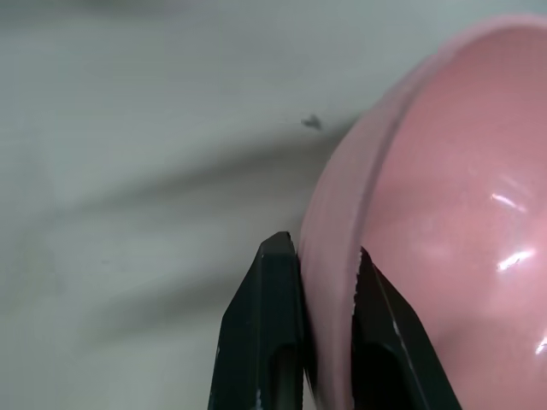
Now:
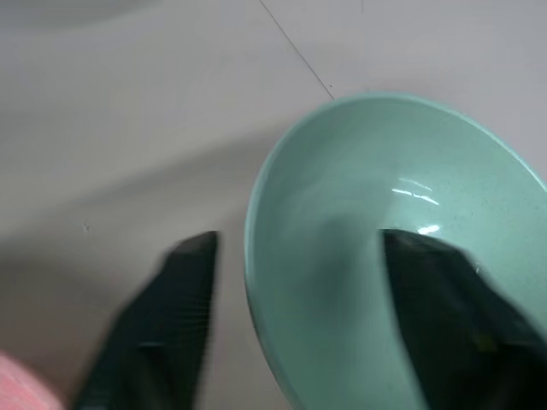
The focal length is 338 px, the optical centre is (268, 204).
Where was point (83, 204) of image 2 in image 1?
[345, 48]
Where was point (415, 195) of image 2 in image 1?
out of view
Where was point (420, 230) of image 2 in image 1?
out of view
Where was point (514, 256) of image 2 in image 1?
out of view
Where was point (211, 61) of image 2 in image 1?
out of view
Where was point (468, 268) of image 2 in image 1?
on the gripper
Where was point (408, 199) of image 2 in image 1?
out of view
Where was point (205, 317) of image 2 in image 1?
on the gripper
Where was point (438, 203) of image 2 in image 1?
out of view
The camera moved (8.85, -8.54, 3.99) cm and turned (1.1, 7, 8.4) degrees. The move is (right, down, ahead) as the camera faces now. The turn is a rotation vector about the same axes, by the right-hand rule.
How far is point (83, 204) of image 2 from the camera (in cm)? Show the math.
In image 1: (345, 48)
Lens distortion: small
Corrected for the turn = (345, 48) rotated by (-1.1, -7, -8.4) degrees = (280, 52)
Disparity in x = 280 - 83 = 197 px
Pixels from centre = 280 - 268 = 12 px
Depth = (focal length * move right - pixels from centre * move ahead) / disparity = (338 * 8.85 - 12 * 3.99) / 197 = (2991.3 - 47.88) / 197 = 2943.42 / 197 = 14.9 cm
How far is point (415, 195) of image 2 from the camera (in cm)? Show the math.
In image 1: out of view, so can't triangulate
Depth by eye: about 15.0 cm
